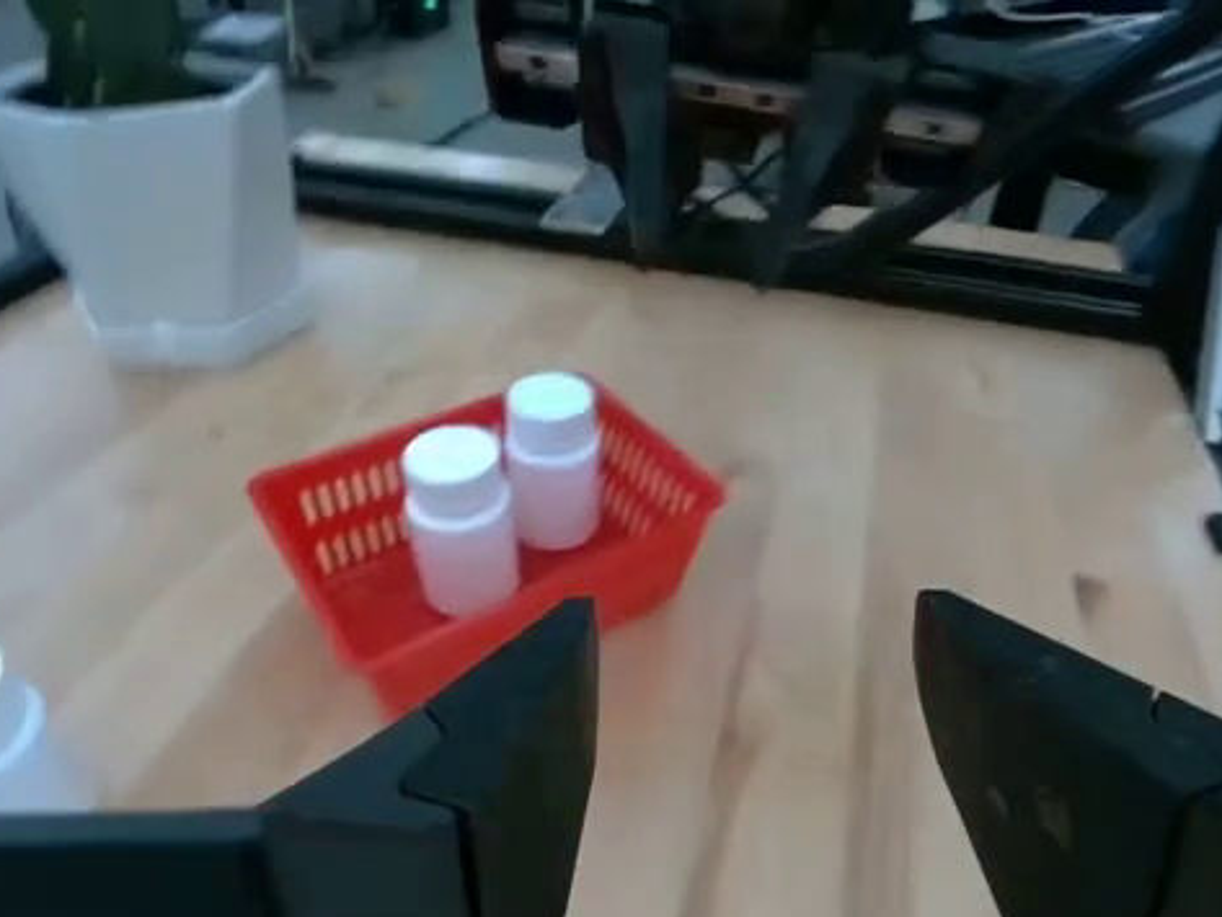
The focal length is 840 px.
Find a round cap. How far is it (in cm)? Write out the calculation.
Pixel: (548, 399)
Endpoints: (507, 413), (595, 413)
Size in pixels = 595 - 507 = 88 px
Physical size: about 3.5 cm
Depth = focal length * physical size / size in pixels = 840 * 3.5 / 88 = 33.4 cm
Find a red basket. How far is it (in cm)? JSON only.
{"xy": [324, 499], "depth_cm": 33.6}
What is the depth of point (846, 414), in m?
0.480
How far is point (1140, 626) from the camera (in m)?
0.363
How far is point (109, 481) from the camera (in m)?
0.397
